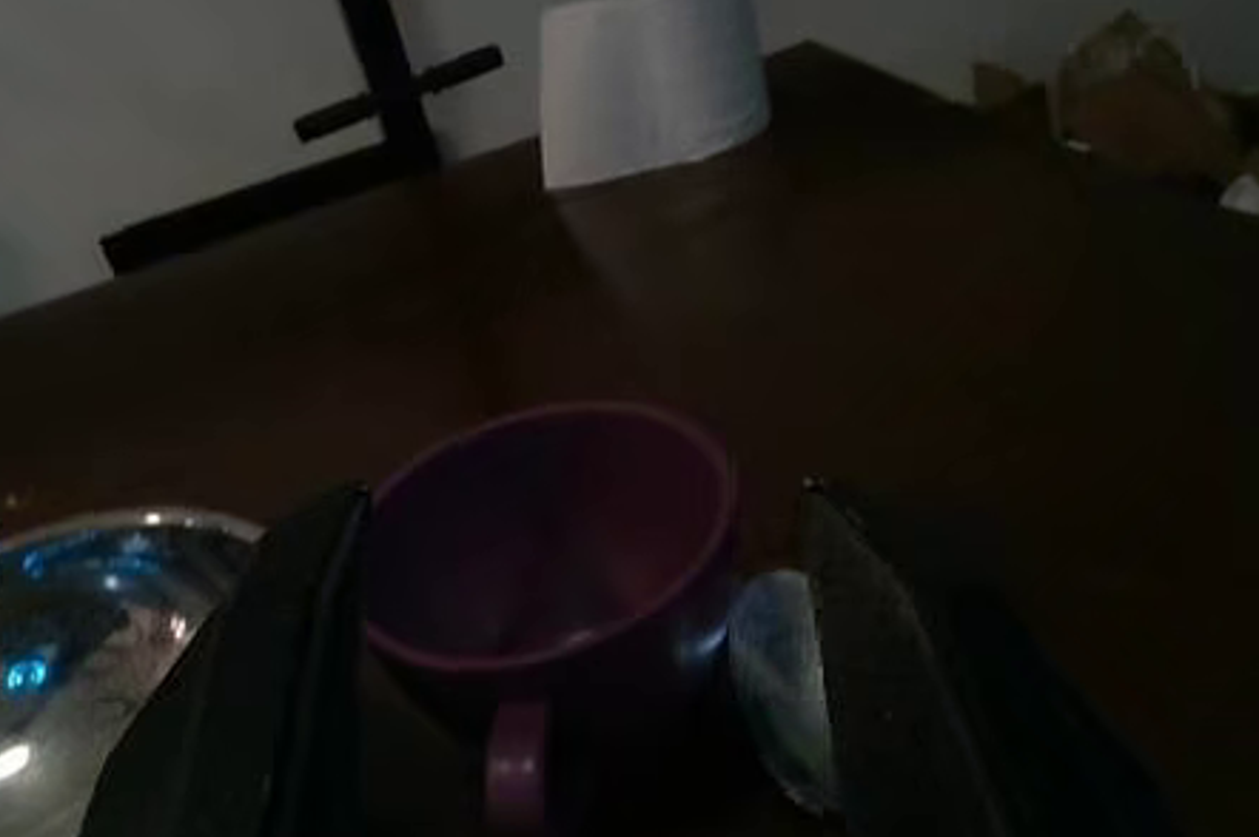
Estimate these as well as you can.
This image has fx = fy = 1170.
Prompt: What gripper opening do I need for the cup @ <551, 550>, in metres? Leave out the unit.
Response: 0.080

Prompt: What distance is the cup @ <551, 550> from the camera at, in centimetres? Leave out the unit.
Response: 29.6

